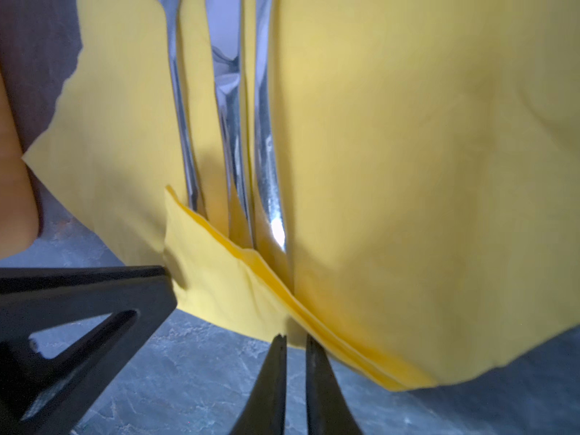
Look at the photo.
Tell me the distance from the viewpoint to pixel [482, 328].
A) 5 centimeters B) 7 centimeters
B
Tell me the distance from the viewpoint to pixel [349, 303].
A) 9 centimeters B) 13 centimeters
A
Tell me the distance from the viewpoint to pixel [152, 391].
A) 11 centimeters B) 52 centimeters C) 19 centimeters D) 31 centimeters
C
Tell me the distance from the viewpoint to pixel [556, 191].
A) 9 centimeters B) 4 centimeters C) 14 centimeters D) 6 centimeters
D
Tell me the distance from the viewpoint to pixel [553, 324].
A) 9 centimeters B) 6 centimeters
B
Tell me the distance from the viewpoint to pixel [253, 104].
A) 13 centimeters B) 8 centimeters
B
is pixel [273, 74] further away than 3 centimeters from cam
A) Yes B) No
A
